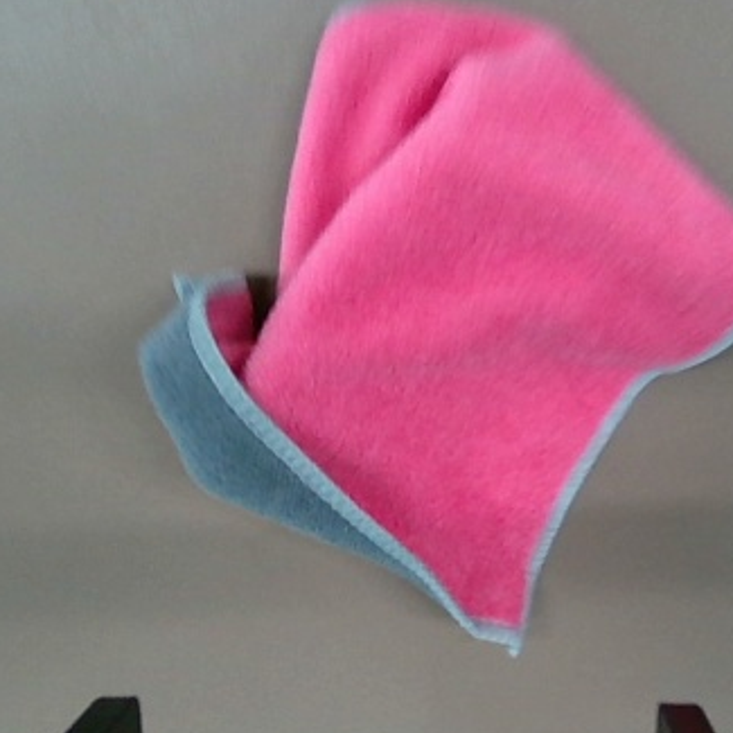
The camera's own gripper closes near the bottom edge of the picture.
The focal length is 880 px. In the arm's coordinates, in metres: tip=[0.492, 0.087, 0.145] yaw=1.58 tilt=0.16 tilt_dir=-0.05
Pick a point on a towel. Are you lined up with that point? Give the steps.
Towel: at (492, 346)
Where the gripper would land: (432, 475)
Error right in the picture ≈ 0.020 m
Error up in the picture ≈ 0.045 m
Picture right, in the arm's axes = (cos(yaw), sin(yaw)) = (cos(1.58), sin(1.58)) = (-0.009, 1.000)
Picture up, in the arm's axes = (-sin(yaw), cos(yaw)) = (-1.000, -0.009)
Move = error right · picture right + error up · picture up = 0.020 · (-0.009, 1.000) + 0.045 · (-1.000, -0.009) = (-0.045, 0.020) m
New position = tip + move = (0.492, 0.087) + (-0.045, 0.020) = (0.447, 0.107) m
Distance to move = √((-0.045)² + 0.020²) = 0.049 m
Lined up (within 0.02 m)? 0.049 ≥ 0.02, so no
